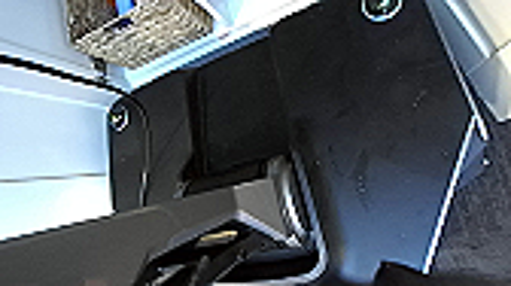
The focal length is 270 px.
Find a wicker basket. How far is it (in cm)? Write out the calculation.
Position in the image: (126, 41)
Endpoints: (71, 33), (208, 33)
Size in pixels = 208 - 71 = 137 px
True size ≈ 34.7 cm
Distance = focal length * true size / size in pixels = 270 * 34.7 / 137 = 68.4 cm
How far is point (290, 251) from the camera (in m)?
0.412
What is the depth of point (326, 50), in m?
0.419
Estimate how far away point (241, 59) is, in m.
0.533
